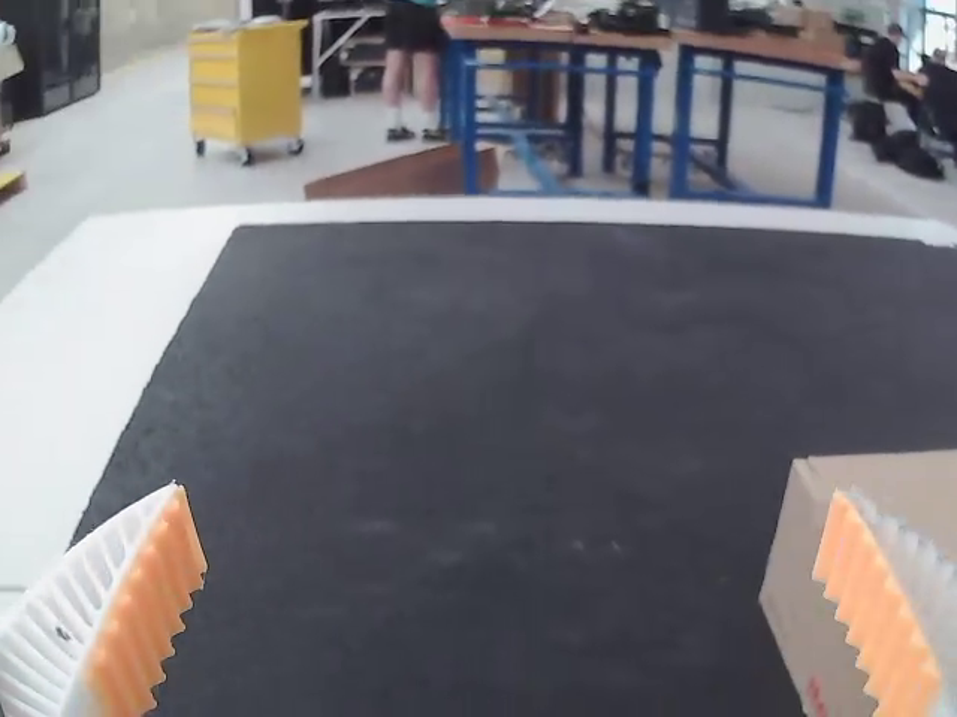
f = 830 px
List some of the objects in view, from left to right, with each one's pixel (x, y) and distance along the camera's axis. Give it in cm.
- black cabinet: [59, 41], 604.2 cm
- yellow tool cabinet: [245, 91], 405.8 cm
- brown wooden board: [435, 171], 299.5 cm
- brown wooden board: [458, 29], 255.4 cm
- blue workbench: [470, 118], 282.7 cm
- brown wooden board: [595, 38], 258.3 cm
- blue workbench: [699, 166], 358.3 cm
- brown wooden board: [760, 47], 265.9 cm
- black backpack: [868, 118], 615.2 cm
- black backpack: [903, 150], 549.9 cm
- cardboard box: [920, 490], 32.4 cm

